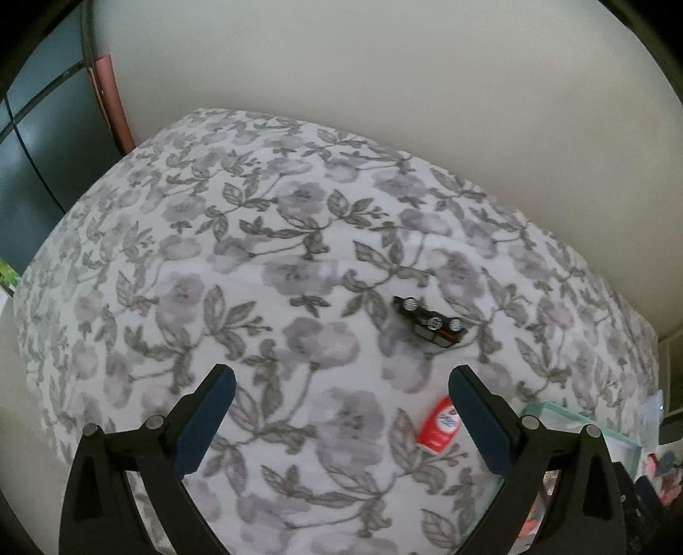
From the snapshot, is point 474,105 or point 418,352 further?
point 474,105

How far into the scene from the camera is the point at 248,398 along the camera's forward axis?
0.20 m

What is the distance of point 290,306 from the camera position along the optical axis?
0.802 ft

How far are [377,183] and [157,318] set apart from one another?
32.0 centimetres

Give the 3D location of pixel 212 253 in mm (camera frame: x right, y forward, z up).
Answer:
(-146, 271, 45)

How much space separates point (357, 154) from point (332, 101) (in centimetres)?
14.7

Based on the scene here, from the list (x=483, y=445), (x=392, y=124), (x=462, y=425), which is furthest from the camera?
(x=392, y=124)

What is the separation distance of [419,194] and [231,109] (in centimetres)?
52.2

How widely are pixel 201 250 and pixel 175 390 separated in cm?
15.9

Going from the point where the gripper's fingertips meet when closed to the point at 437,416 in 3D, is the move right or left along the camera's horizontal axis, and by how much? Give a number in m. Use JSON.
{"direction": "right", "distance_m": 0.079}

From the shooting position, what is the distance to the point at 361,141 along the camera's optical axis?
0.39 meters

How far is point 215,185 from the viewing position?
33.0 centimetres

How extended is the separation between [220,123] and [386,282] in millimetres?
503

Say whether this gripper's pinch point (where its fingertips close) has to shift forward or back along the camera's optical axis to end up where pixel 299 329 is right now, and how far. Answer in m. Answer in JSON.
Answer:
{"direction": "forward", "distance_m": 0.104}

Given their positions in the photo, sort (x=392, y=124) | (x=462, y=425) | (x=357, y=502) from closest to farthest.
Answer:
(x=357, y=502)
(x=462, y=425)
(x=392, y=124)

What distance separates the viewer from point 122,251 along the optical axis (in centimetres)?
27.0

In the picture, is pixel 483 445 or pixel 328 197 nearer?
pixel 483 445

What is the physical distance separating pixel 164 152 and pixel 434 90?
1.681ft

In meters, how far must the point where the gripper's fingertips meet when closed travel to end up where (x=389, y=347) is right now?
0.11

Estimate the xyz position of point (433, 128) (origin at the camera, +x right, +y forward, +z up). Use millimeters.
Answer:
(152, 346, 269)

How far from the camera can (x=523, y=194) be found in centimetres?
33.6

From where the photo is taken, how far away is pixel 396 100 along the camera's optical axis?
340mm

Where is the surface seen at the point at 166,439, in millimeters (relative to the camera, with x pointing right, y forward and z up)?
(-53, 58, -45)

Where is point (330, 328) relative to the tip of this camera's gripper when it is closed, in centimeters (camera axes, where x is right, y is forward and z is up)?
(-0.9, 10.6, 0.4)

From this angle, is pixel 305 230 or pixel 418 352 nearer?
pixel 418 352

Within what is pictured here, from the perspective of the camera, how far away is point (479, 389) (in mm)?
85

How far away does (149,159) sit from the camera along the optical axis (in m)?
0.38
